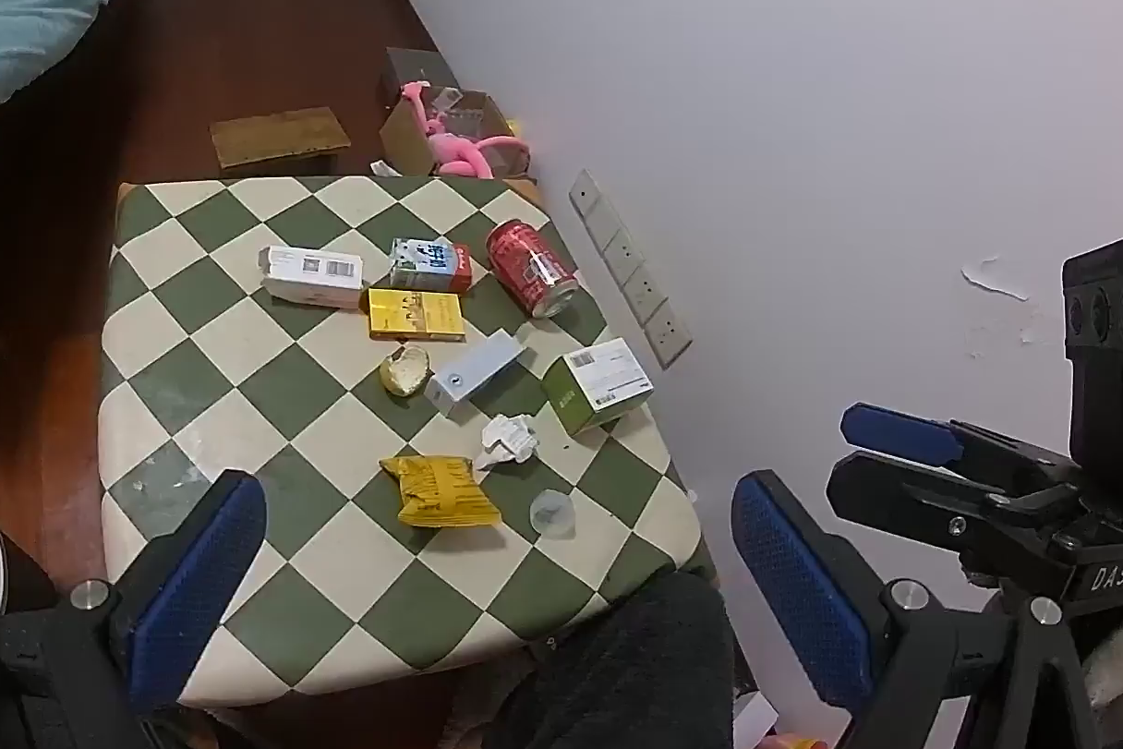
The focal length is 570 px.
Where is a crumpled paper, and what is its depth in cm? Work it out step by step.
Location: (509, 440)
Edges: (480, 452), (532, 429)
Size in the image = √((532 - 480)² + (452 - 429)²) = 57 px
Real size ≈ 5.2 cm
Distance from the camera = focal length · real size / size in the image = 570 · 5.2 / 57 = 52.0 cm
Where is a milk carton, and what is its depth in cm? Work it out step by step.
Location: (432, 265)
Edges: (390, 262), (471, 268)
Size in the image = √((471 - 390)² + (268 - 262)²) = 81 px
Real size ≈ 8.8 cm
Distance from the camera = focal length · real size / size in the image = 570 · 8.8 / 81 = 61.9 cm
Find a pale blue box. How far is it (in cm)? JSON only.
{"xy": [474, 373], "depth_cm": 52.9}
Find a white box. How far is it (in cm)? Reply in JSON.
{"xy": [312, 276], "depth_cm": 53.7}
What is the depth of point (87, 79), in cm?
123.3
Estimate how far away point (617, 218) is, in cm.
105.2
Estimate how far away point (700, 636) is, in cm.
39.3
